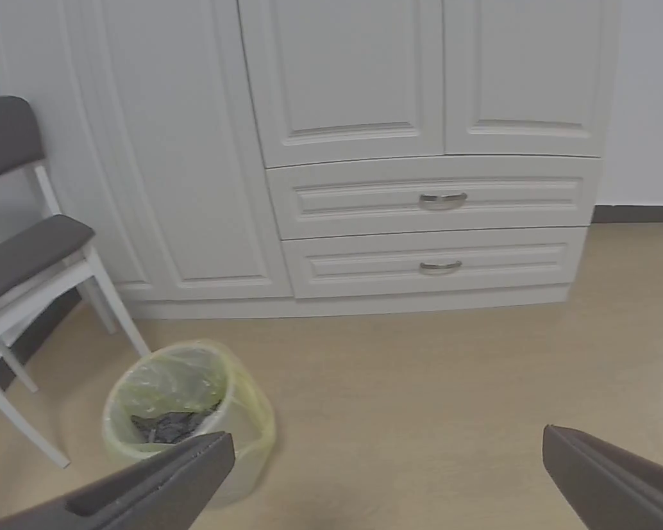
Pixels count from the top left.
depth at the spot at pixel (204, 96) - 67 cm.
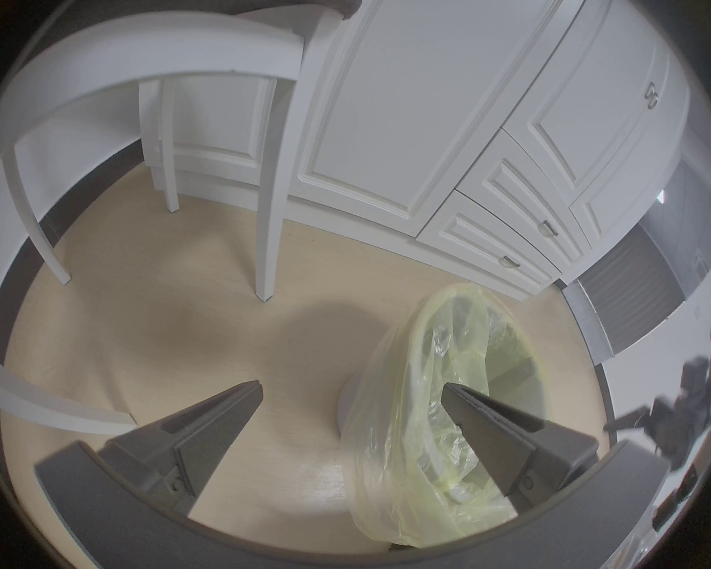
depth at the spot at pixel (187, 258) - 34 cm.
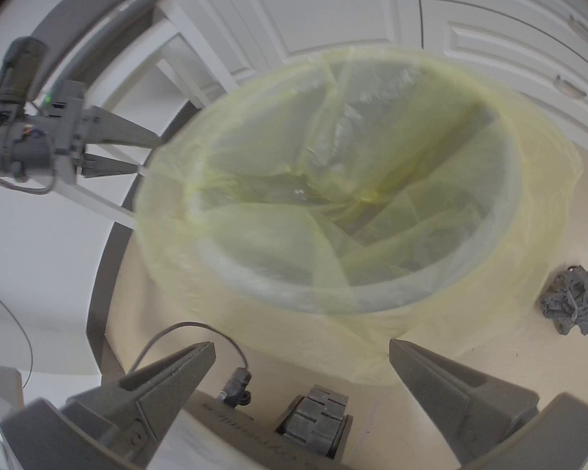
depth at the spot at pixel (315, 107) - 16 cm.
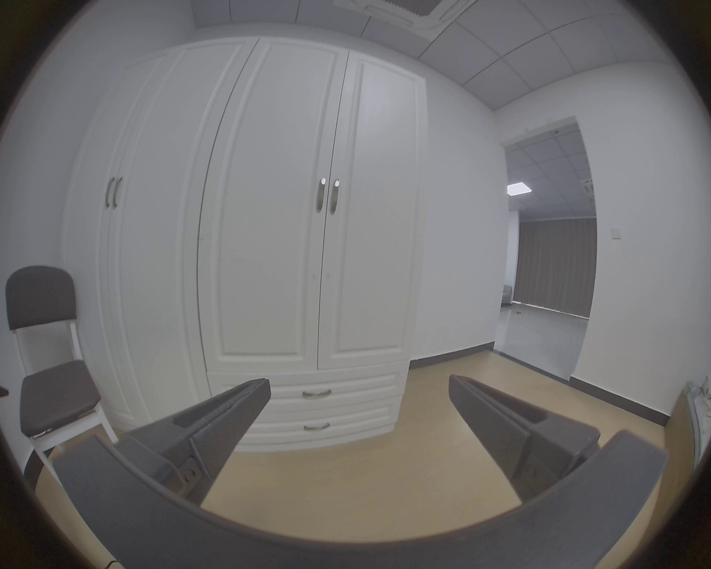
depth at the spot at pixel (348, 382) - 71 cm.
